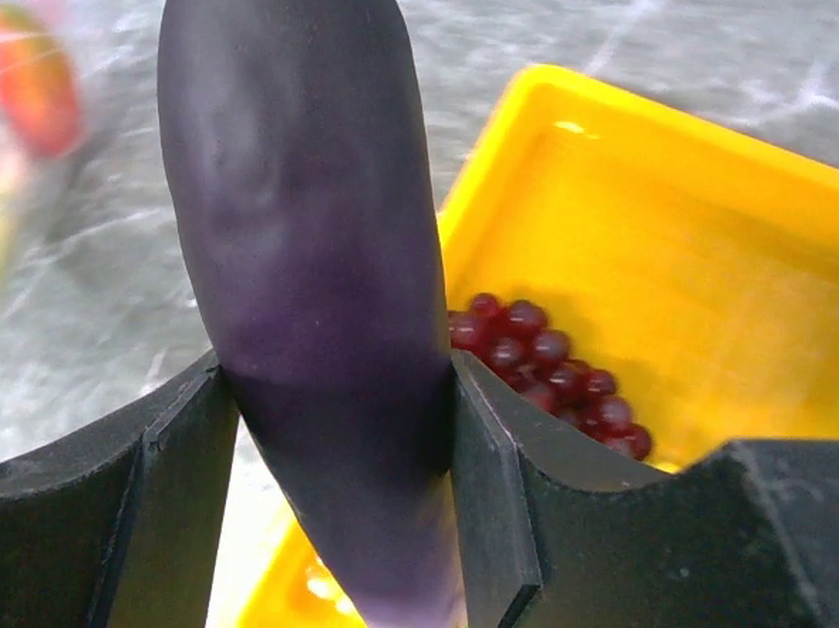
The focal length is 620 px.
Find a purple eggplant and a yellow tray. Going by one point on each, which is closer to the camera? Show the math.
Purple eggplant: at (290, 103), depth: about 9.7 cm
Yellow tray: at (747, 279), depth: about 35.9 cm
Compare the depths: 9.7 < 35.9
Closer: purple eggplant
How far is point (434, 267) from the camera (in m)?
0.120
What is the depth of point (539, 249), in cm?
39.0
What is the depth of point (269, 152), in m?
0.099
